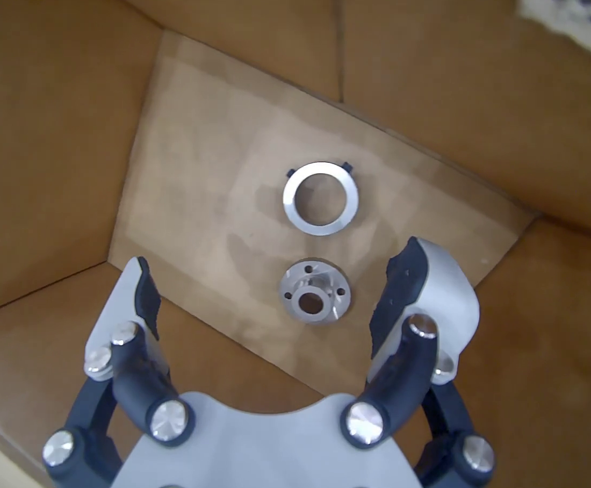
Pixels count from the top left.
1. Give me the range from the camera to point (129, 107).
17.8 cm.
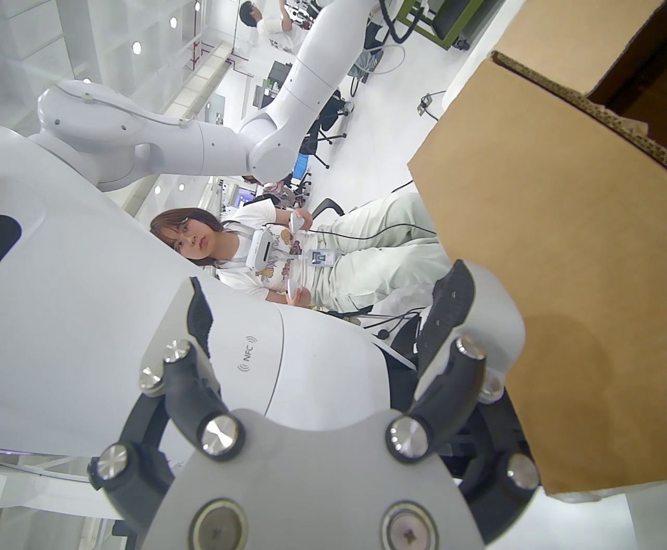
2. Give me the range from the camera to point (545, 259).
13.2 cm.
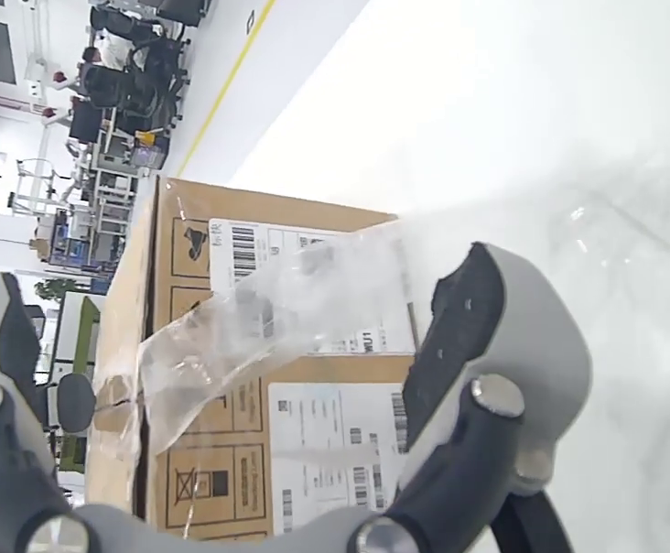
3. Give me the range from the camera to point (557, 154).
22.1 cm.
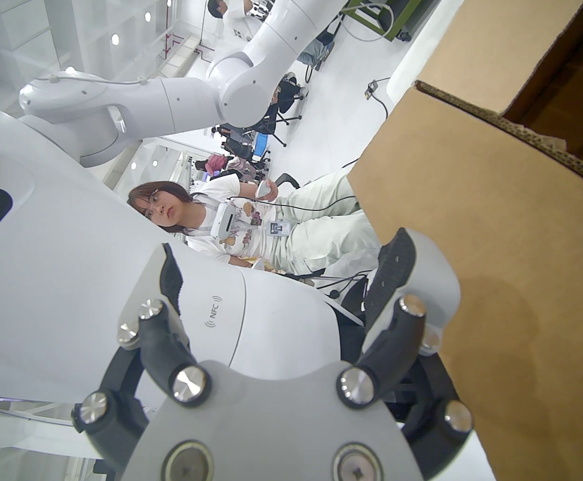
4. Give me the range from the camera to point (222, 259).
101.2 cm.
